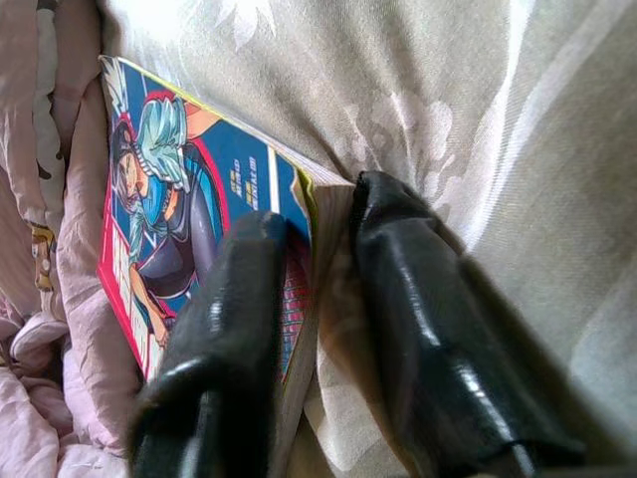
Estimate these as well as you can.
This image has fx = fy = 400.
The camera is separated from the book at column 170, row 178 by 16.5 cm.
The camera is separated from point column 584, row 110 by 5.7 cm.
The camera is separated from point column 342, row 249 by 10.0 cm.
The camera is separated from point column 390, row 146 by 9.1 cm.
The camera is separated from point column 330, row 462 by 10.4 cm.
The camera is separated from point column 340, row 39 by 9.3 cm.
